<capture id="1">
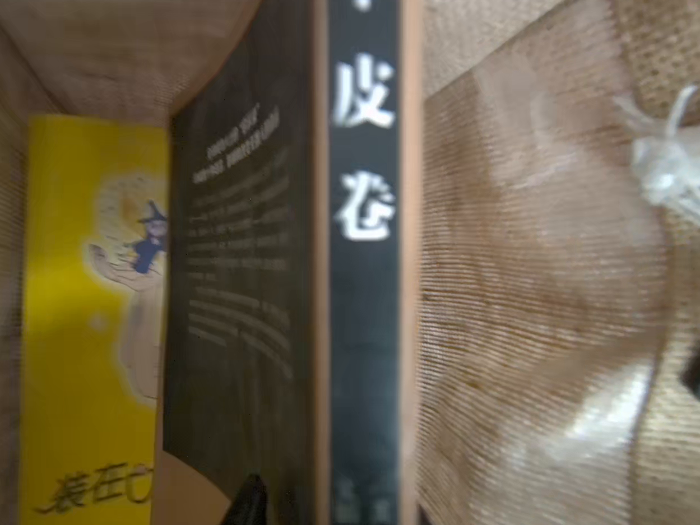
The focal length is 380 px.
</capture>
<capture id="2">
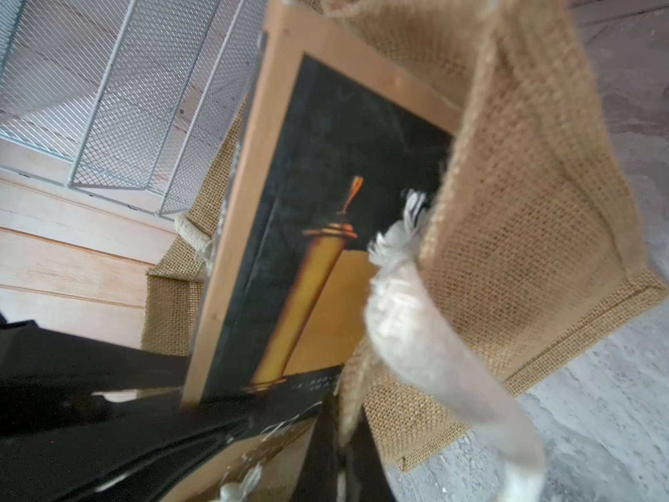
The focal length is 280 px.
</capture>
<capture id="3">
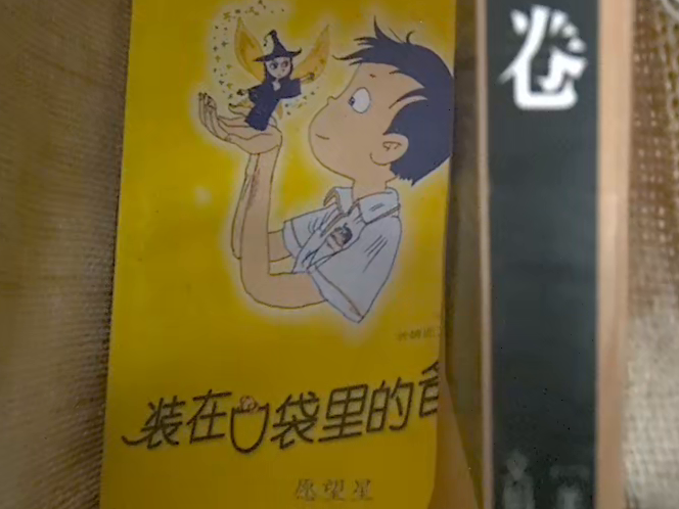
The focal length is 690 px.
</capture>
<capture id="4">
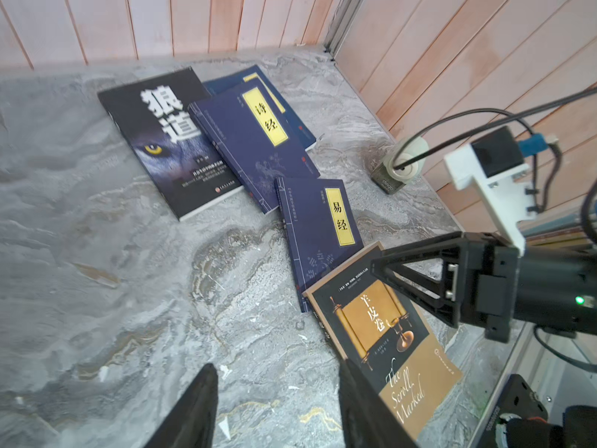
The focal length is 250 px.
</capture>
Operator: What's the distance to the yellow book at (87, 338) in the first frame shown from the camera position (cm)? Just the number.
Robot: 17.6
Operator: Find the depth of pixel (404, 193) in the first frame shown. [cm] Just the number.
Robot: 5.7
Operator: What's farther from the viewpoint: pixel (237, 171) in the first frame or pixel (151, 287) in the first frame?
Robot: pixel (151, 287) in the first frame
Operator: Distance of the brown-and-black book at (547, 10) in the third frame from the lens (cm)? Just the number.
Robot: 4.9
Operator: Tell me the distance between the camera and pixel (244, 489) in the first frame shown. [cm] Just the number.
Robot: 7.9
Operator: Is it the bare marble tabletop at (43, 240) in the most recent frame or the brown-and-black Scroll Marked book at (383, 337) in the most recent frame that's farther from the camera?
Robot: brown-and-black Scroll Marked book
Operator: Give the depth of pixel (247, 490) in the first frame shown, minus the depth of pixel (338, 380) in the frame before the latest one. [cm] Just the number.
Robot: -16.3
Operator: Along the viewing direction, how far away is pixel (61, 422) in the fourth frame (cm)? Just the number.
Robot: 19.7
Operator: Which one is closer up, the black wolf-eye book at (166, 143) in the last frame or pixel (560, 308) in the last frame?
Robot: pixel (560, 308) in the last frame
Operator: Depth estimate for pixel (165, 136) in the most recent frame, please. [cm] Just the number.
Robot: 33.3
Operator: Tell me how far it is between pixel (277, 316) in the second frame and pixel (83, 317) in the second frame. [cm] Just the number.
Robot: 45.7
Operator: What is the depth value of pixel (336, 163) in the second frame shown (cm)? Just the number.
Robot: 6.3
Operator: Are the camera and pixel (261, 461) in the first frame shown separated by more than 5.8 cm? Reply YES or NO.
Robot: YES
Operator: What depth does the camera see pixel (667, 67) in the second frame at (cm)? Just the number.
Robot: 19.9
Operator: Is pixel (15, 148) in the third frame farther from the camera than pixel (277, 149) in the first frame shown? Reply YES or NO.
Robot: YES
